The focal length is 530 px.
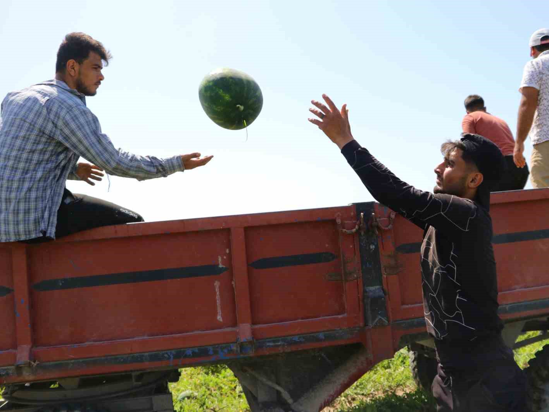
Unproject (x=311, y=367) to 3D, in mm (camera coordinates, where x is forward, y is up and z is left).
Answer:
(3691, -1119, -256)

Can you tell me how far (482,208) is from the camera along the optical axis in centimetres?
278

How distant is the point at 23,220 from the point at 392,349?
2.38 m

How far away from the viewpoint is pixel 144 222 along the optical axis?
10.6 feet

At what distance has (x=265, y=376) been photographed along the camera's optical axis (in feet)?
11.8

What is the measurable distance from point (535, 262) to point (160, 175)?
8.84ft

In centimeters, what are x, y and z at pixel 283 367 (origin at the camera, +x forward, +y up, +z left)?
(366, -110, -6)

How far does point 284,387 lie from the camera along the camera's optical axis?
3640 mm

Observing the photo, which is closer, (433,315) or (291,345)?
(433,315)

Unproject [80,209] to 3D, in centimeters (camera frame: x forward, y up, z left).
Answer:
(324, -2, 118)

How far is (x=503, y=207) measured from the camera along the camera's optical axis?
3761 mm

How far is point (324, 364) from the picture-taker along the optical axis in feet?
12.1

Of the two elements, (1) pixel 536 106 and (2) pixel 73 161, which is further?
(1) pixel 536 106

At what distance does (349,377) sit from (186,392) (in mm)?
2903

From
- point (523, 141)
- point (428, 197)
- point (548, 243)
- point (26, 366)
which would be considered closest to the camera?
point (428, 197)

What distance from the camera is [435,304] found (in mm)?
2817

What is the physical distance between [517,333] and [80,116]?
3.44 m

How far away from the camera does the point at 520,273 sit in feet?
12.4

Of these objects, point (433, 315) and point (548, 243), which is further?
point (548, 243)

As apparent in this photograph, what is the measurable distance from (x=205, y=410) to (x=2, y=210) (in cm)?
326

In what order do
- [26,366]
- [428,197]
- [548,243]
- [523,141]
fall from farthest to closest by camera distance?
[523,141] → [548,243] → [26,366] → [428,197]

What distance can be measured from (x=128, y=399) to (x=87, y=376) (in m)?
0.34

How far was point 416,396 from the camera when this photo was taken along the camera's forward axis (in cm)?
514
